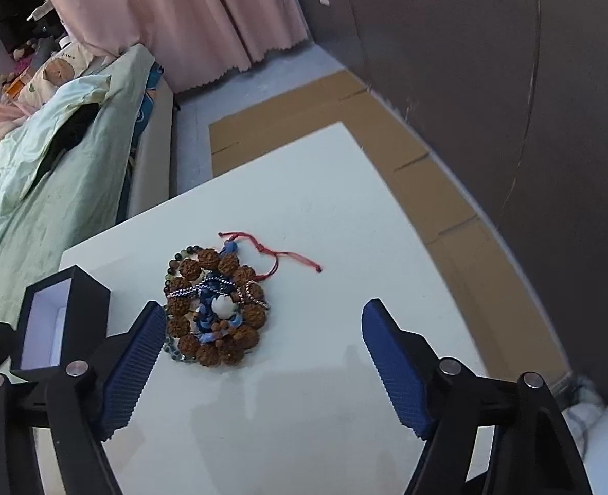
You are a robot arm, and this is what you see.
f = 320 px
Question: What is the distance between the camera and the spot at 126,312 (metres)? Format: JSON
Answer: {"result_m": 0.293}

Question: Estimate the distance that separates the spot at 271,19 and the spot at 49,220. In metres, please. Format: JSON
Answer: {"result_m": 1.414}

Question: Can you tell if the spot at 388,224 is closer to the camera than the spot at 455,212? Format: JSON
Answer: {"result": true}

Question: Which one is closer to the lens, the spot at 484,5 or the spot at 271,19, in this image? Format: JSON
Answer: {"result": "spot at 484,5"}

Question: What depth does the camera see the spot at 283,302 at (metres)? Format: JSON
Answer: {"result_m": 0.257}

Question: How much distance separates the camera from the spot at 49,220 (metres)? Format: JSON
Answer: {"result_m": 0.470}

